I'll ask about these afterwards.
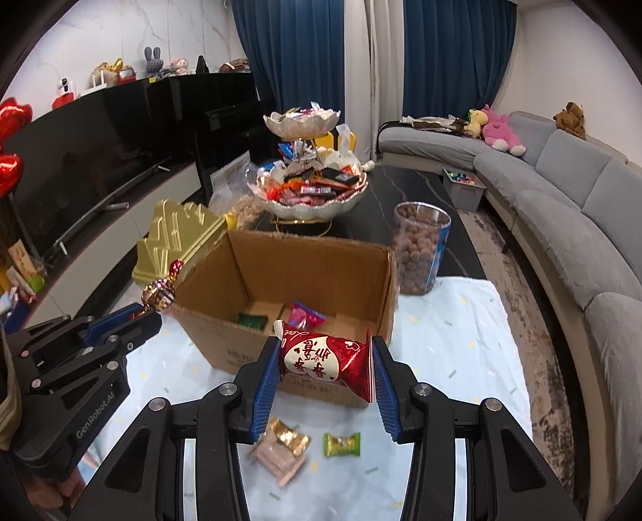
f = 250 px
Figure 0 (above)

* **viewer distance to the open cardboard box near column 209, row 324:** 22.4 cm
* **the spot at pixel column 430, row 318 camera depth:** 38.9 cm
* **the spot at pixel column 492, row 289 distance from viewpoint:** 42.5 cm
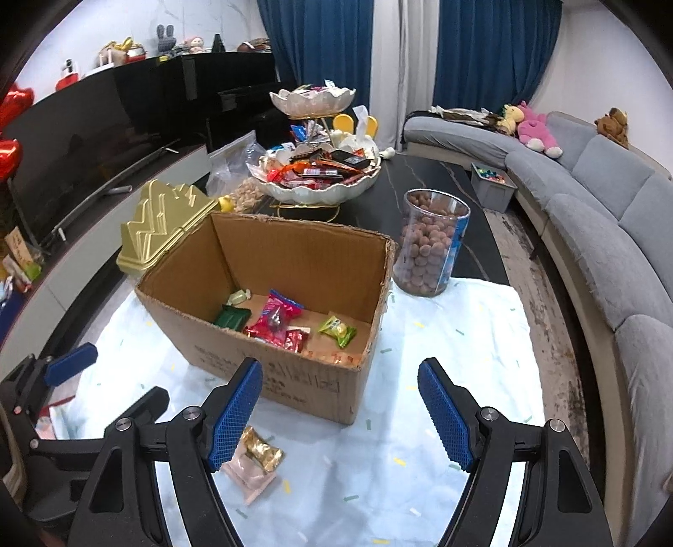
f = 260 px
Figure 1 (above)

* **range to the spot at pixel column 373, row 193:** 64.9 cm
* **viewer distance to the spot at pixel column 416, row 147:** 158.9 cm
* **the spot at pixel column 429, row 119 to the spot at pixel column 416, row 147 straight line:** 27.4 cm
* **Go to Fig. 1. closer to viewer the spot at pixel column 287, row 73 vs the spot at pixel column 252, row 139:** the spot at pixel column 252, row 139
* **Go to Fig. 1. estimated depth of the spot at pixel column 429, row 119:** 153.5 cm
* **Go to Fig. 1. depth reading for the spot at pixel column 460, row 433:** 6.9 cm
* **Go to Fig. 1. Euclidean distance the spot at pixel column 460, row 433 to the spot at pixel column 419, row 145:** 191.1 cm
